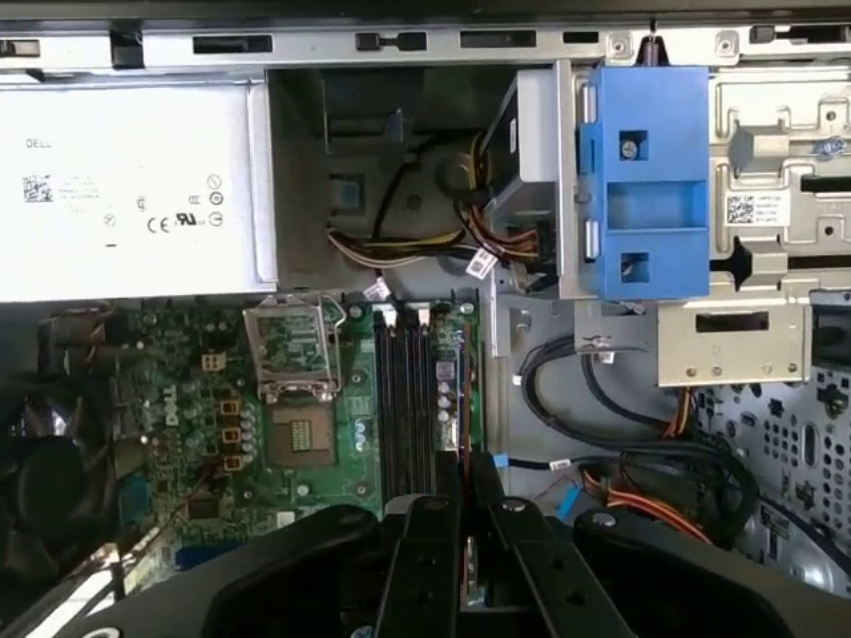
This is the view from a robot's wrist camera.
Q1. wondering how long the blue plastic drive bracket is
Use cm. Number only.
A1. 8.1

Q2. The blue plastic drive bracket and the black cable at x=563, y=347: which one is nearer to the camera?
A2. blue plastic drive bracket

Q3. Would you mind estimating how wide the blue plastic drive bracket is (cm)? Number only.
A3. 4.4

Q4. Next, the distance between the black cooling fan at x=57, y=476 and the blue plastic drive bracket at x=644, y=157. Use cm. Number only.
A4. 29.3

